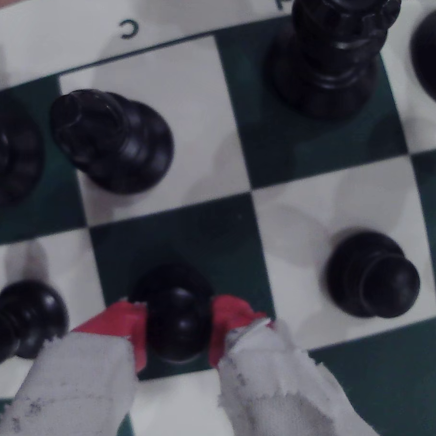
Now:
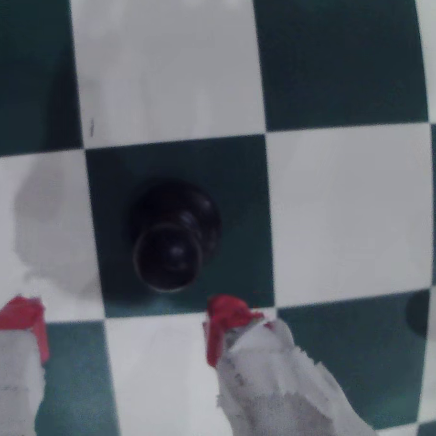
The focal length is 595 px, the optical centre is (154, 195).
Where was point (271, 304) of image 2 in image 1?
out of view
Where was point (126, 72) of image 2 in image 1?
out of view
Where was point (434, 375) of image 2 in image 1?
out of view
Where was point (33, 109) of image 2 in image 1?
out of view
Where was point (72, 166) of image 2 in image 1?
out of view
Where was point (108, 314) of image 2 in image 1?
out of view
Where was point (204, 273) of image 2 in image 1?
out of view
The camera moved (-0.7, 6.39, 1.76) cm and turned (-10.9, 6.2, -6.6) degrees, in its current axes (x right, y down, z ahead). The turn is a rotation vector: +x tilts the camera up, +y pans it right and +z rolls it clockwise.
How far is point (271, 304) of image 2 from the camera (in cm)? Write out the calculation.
In image 1: out of view, so can't triangulate
Depth by eye ≈ 12.3 cm
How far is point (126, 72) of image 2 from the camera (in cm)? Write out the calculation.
In image 1: out of view, so can't triangulate
Depth by eye ≈ 11.9 cm
